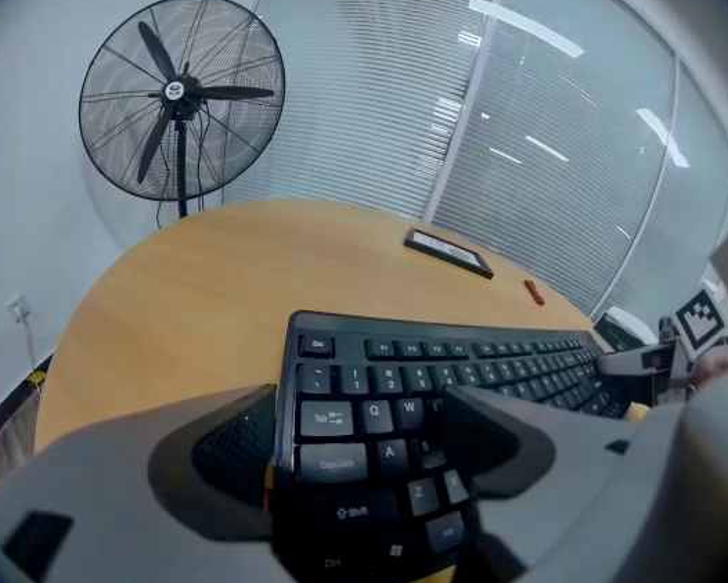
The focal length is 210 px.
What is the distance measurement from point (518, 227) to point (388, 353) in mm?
909

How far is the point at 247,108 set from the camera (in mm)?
535

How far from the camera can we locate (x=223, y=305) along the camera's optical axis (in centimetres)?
15.5

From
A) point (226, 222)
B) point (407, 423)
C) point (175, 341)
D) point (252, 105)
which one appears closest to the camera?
point (407, 423)

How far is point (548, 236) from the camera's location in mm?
693

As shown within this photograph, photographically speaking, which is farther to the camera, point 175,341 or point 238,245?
point 238,245

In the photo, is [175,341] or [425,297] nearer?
[175,341]

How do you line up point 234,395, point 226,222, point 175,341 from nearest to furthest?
point 234,395 → point 175,341 → point 226,222

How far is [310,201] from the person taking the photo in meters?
0.542

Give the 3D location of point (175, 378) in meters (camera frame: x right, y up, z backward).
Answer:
(-0.113, -0.053, -0.094)

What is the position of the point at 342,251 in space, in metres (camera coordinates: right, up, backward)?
(-0.032, 0.061, -0.309)

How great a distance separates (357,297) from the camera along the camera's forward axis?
22.1 centimetres

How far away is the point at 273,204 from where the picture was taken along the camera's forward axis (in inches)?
17.12

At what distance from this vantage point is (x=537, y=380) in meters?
0.118

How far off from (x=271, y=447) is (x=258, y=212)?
1.308 ft

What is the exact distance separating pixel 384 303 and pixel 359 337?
0.109 metres

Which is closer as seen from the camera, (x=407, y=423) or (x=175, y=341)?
(x=407, y=423)

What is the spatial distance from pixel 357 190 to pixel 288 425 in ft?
2.837

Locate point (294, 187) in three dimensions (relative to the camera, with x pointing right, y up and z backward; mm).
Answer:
(-312, 466, -849)

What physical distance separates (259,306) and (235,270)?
0.211 feet

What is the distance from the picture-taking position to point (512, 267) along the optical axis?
568mm

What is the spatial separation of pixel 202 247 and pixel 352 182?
71.3 cm

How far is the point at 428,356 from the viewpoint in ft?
0.382
